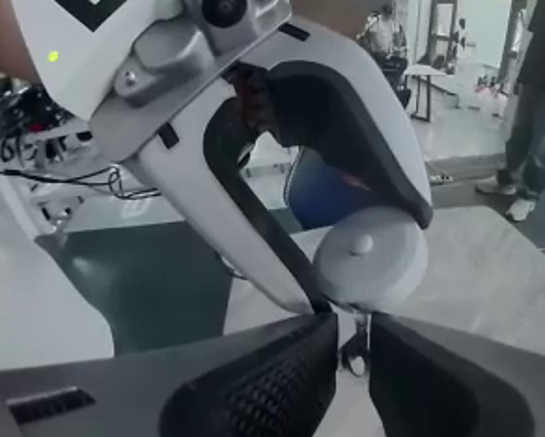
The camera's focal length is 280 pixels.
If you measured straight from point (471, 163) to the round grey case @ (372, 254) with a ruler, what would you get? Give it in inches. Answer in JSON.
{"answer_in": 117.6}
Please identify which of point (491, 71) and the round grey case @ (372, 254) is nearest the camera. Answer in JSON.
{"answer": "round grey case @ (372, 254)"}
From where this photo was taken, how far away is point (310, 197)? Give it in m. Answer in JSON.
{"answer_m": 0.876}
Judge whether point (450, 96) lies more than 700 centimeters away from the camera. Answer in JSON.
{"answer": false}
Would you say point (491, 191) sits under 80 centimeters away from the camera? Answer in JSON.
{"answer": false}
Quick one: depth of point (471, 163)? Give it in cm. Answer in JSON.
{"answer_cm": 232.5}
